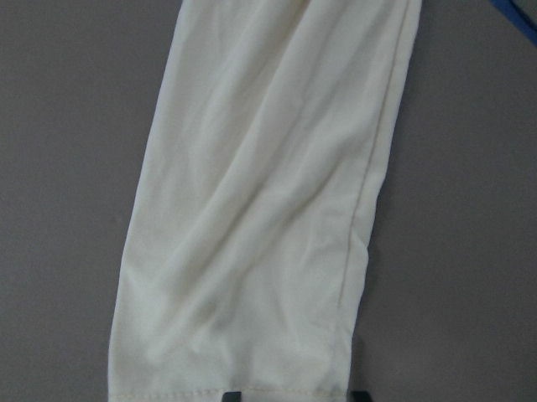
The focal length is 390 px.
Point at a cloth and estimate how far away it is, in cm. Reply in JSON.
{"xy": [245, 259], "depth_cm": 16.4}
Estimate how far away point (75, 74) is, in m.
0.179
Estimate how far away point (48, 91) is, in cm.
17.9
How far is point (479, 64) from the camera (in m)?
0.173
